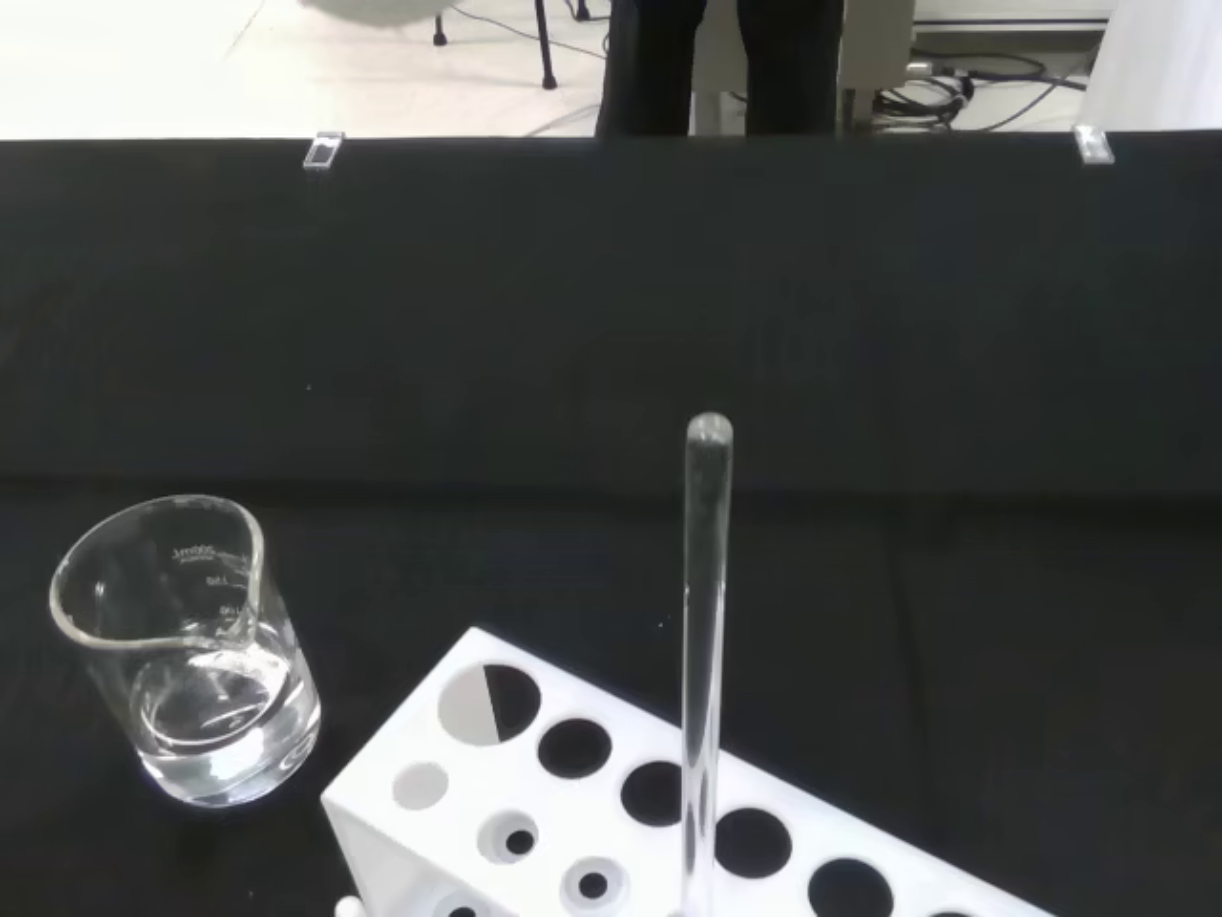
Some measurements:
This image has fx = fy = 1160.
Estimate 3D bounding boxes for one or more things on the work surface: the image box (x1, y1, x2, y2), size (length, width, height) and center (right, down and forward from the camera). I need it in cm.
clear glass beaker: [50, 495, 321, 808]; [6.8, 6.5, 9.7]; [-14.6, 7.2, 41.7] cm

